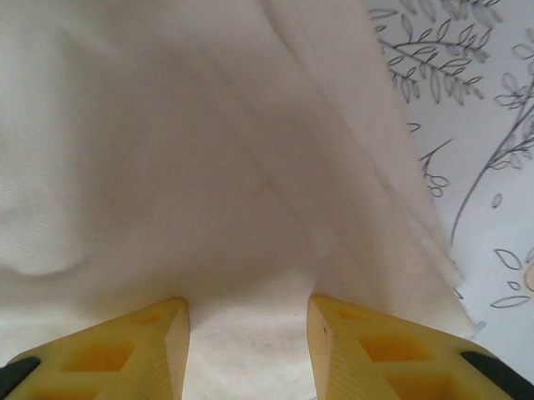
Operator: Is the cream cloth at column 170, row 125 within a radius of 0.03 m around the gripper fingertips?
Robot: no
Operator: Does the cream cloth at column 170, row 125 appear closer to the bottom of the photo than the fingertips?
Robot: no
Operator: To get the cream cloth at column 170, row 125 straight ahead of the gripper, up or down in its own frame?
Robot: up
